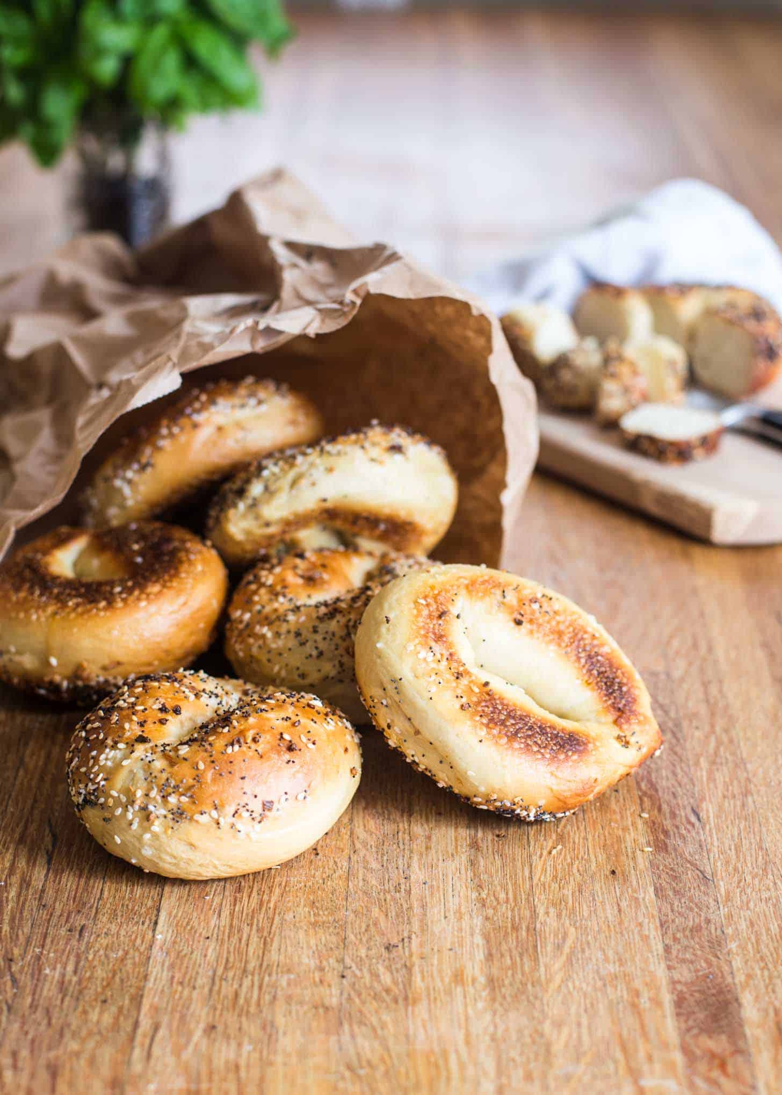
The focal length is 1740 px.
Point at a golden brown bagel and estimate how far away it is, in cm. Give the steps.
Location: (500, 690)
Edge pixels: (365, 616), (636, 764)
Span in pixels = sqrt((636 - 365)^2 + (764 - 616)^2) = 309 px
Real span ≈ 11.5 cm
Distance from the camera = focal length * real span / span in pixels = 1740 * 11.5 / 309 = 64.8 cm
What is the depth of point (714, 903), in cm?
63.4
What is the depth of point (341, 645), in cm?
68.4
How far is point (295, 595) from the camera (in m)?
0.70
